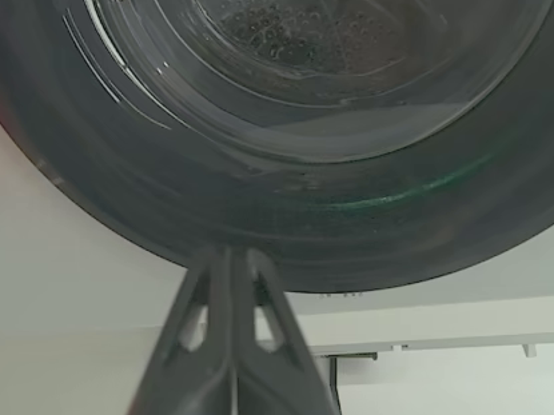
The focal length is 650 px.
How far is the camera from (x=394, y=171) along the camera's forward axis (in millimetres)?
481

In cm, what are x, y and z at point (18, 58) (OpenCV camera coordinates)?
(-17.7, -10.3, 43.0)

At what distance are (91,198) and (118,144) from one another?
0.159 ft

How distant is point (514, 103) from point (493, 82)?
0.79 inches

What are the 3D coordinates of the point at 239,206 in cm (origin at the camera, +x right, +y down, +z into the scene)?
(-2.7, -0.1, 48.2)

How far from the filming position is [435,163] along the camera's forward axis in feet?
1.554

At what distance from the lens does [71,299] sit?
22.94 inches

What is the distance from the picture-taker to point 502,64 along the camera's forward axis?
44.6 centimetres

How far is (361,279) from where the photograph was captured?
1.563 ft

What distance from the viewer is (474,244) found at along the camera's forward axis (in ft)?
1.526

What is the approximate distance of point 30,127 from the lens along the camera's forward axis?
45.2 centimetres

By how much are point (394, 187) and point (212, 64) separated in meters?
0.164

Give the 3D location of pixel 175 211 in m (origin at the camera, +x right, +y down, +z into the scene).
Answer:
(-0.075, 0.003, 0.478)

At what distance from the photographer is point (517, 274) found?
52.9 cm

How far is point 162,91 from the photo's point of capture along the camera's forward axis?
18.51 inches
